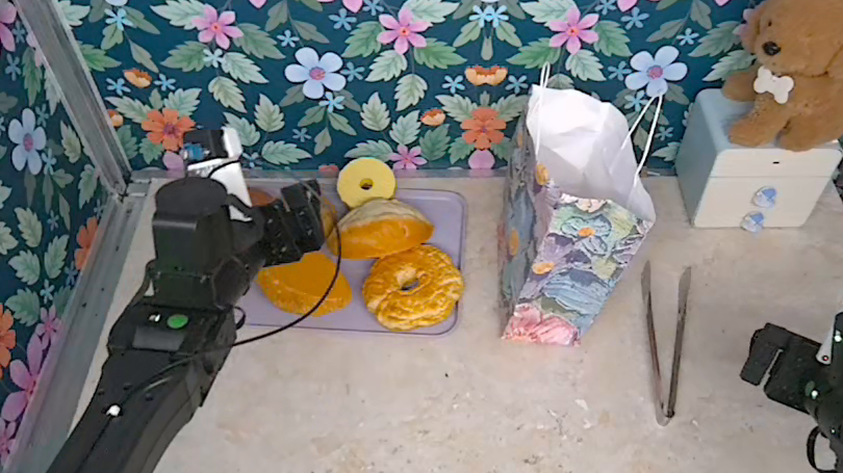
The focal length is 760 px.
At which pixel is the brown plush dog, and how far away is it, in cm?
(812, 67), 93.1 cm
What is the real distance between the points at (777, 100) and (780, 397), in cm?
41.7
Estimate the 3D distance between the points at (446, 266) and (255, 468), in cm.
36.3
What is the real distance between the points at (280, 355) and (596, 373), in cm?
42.4
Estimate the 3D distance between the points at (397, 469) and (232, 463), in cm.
20.0
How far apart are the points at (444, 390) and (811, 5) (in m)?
0.647
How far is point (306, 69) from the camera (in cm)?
111.9
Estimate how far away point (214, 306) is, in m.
0.620
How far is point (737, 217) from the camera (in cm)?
114.0
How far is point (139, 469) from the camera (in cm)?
50.8
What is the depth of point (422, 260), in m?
1.071
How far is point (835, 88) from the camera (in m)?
0.974
